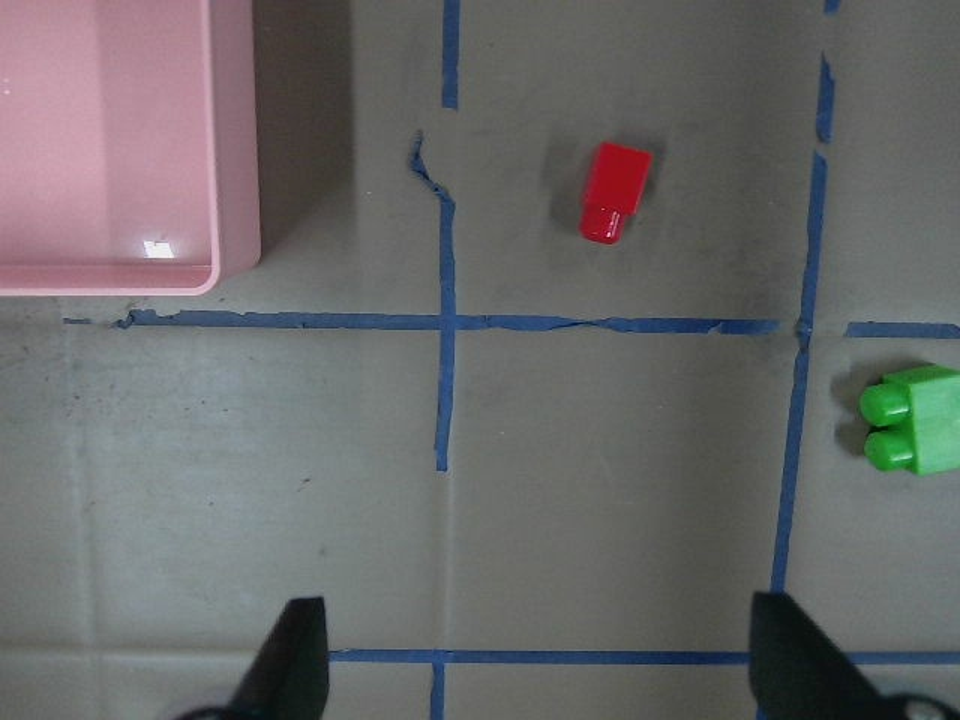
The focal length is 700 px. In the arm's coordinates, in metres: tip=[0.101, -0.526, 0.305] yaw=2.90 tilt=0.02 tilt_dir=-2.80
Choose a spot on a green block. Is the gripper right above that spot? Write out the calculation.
Green block: pixel (915, 405)
Spot straight below the gripper: (494, 400)
Error right in the image ≈ 0.267 m
Error up in the image ≈ -0.005 m
Image right, in the arm's axes = (cos(yaw), sin(yaw)) = (cos(2.90), sin(2.90)) = (-0.971, 0.239)
Image up, in the arm's axes = (-sin(yaw), cos(yaw)) = (-0.239, -0.971)
Move = error right × image right + error up × image up = 0.267 × (-0.971, 0.239) + (-0.005) × (-0.239, -0.971) = (-0.258, 0.069) m
Target = tip + move = (0.101, -0.526) + (-0.258, 0.069) = (-0.157, -0.457) m
Length of the move = √((-0.258)² + 0.069²) = 0.267 m
Lined up (within 0.02 m)? 0.267 ≥ 0.02, so no
